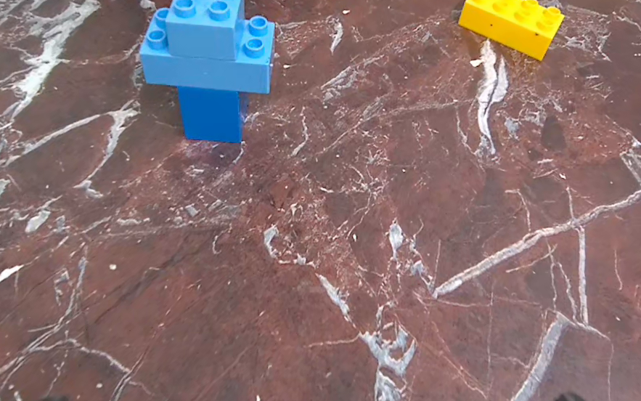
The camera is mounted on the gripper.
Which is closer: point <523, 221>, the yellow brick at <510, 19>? Point <523, 221>.
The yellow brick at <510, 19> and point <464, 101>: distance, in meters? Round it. ~0.07 m.
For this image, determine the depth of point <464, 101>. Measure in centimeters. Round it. ~31 cm.
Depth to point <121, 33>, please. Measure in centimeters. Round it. ~32 cm.
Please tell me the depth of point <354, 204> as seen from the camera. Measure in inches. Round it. ~10 in.
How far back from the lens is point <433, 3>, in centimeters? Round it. ~37 cm.
